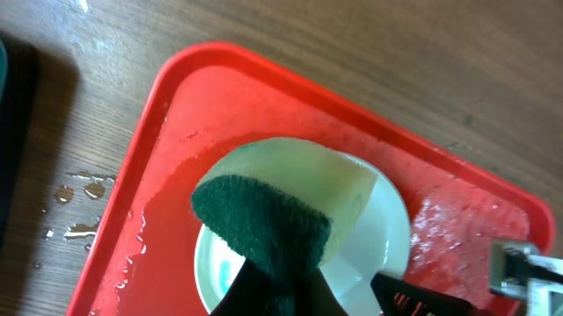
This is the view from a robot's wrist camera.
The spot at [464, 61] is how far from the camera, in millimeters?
254 mm
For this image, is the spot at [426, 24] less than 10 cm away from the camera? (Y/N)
N
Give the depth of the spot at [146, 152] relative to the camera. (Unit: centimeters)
21.4 cm
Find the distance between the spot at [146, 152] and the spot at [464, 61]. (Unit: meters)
0.281 m
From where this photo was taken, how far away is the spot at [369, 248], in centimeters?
26.2 cm
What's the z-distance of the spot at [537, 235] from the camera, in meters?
0.301 m
